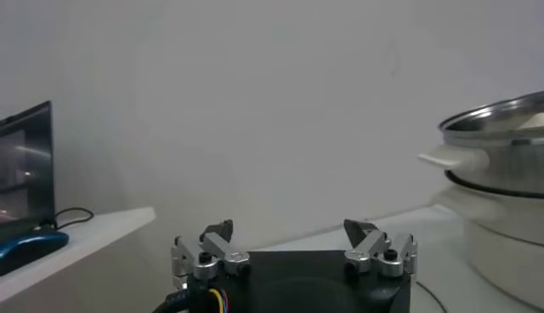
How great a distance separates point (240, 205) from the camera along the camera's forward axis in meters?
0.686

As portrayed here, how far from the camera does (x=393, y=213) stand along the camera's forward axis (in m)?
0.671

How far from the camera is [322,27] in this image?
608 mm

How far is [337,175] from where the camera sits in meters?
0.661

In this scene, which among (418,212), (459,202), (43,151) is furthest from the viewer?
(418,212)

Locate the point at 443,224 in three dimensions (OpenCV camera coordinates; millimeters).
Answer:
(339, 125, 551)

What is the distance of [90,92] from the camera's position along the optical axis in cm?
65.9

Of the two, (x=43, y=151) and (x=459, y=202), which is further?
(x=43, y=151)

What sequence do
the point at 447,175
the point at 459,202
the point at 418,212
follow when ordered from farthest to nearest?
the point at 418,212 → the point at 447,175 → the point at 459,202

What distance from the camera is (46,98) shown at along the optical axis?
2.191 ft

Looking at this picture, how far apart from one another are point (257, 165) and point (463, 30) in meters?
0.536

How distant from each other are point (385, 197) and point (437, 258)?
0.227 meters

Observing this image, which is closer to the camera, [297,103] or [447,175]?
[447,175]

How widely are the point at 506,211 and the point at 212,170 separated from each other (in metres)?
0.547

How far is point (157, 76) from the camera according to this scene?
25.35 inches

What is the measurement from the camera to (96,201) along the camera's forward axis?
0.704m

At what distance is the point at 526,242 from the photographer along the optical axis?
0.976 ft

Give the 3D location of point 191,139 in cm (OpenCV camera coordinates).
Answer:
(-19.1, -5.0, 66.4)

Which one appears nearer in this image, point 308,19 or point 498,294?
point 498,294

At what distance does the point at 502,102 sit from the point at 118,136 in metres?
0.776

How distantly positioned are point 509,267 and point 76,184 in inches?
33.68

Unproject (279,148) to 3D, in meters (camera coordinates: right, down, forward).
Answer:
(0.017, -0.030, 0.657)

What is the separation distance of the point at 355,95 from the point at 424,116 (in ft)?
0.536
